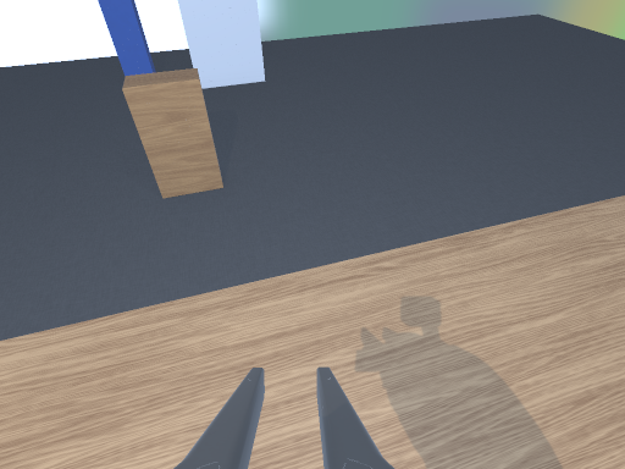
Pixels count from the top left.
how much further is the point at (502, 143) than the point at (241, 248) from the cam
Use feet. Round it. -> My estimate is 2 ft.
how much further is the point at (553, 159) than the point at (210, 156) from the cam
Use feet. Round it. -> My estimate is 1 ft.
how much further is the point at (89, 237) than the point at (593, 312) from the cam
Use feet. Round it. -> My estimate is 4 ft.
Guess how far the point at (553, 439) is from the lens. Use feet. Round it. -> Its depth is about 1 ft.
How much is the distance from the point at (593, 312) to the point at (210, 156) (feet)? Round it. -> It's about 6 ft.
